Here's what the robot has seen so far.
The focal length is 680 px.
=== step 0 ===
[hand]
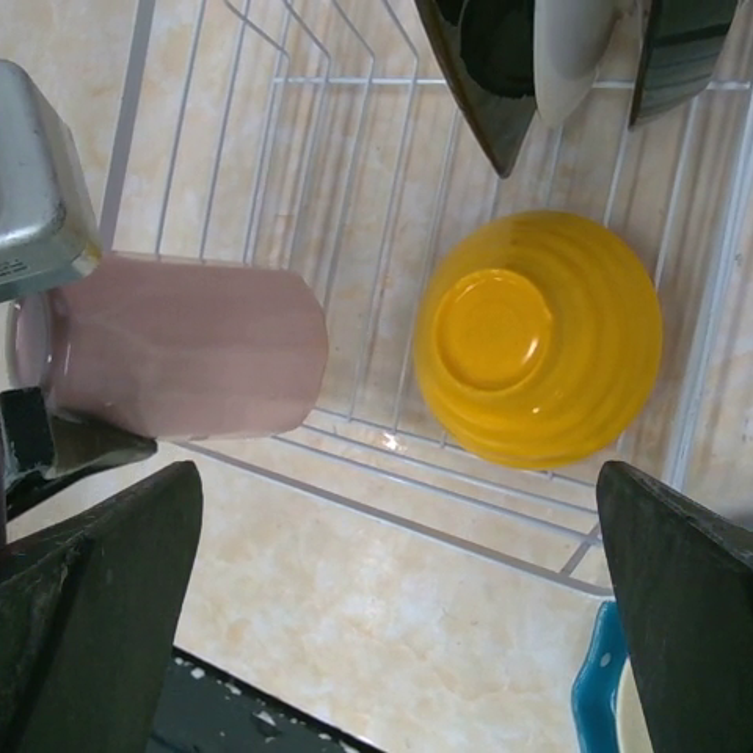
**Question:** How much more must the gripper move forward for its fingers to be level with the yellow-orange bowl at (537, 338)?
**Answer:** 11.6 cm

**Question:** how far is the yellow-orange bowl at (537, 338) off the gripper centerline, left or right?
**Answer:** 5.4 cm right

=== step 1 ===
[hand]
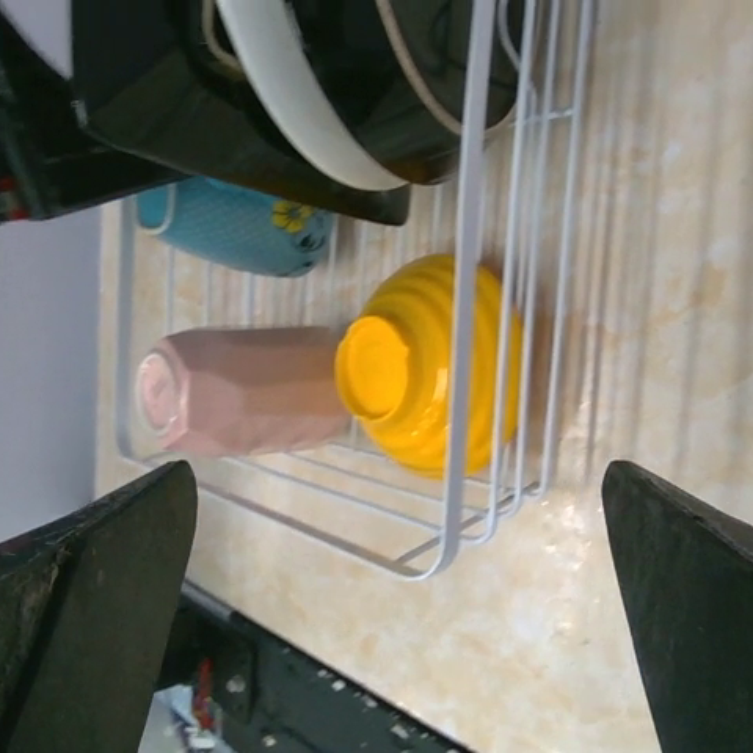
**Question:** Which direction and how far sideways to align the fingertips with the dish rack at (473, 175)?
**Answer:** 2.5 cm right

